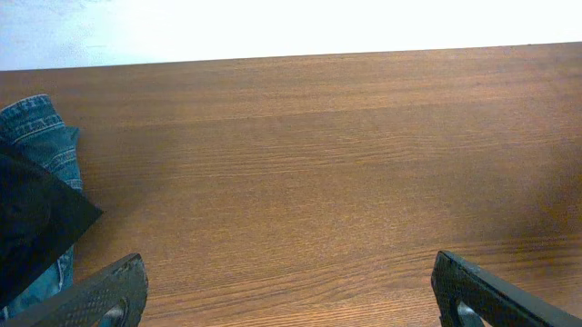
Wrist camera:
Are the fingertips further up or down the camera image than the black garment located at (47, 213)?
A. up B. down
B.
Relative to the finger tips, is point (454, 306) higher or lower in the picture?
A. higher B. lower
B.
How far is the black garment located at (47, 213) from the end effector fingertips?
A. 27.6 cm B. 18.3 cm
A.
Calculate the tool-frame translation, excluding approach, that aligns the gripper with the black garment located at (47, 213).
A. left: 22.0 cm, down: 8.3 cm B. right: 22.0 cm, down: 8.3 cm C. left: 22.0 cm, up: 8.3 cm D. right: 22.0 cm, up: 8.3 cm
A.
